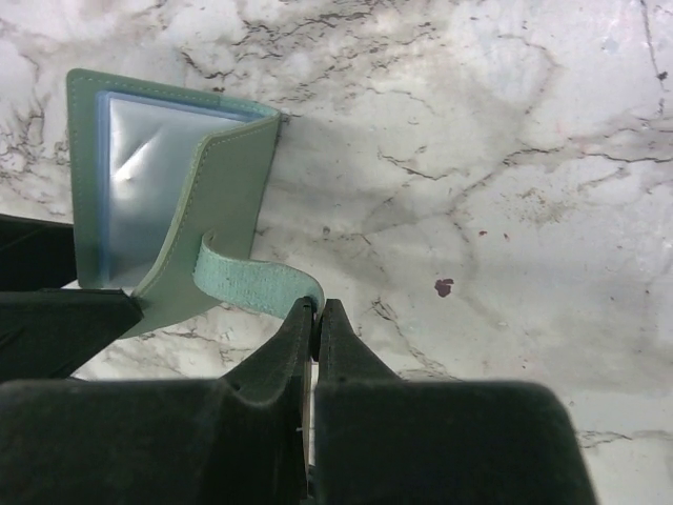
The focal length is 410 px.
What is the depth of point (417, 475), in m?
0.029
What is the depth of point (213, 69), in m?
0.196
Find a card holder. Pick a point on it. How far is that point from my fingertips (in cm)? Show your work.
Where the fingertips would meet: at (323, 309), depth: about 14.9 cm
Card holder: at (171, 162), depth: about 18.2 cm
Ahead = object depth - fingertip depth = 18.2 - 14.9 = 3.3 cm
Right of the fingertips: about -6.9 cm
Down from the fingertips: about -6.1 cm
Distance = sqrt(ahead^2 + right^2 + down^2) = sqrt(3.3^2 + (-6.9)^2 + (-6.1)^2) = 9.8 cm
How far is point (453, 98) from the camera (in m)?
0.155
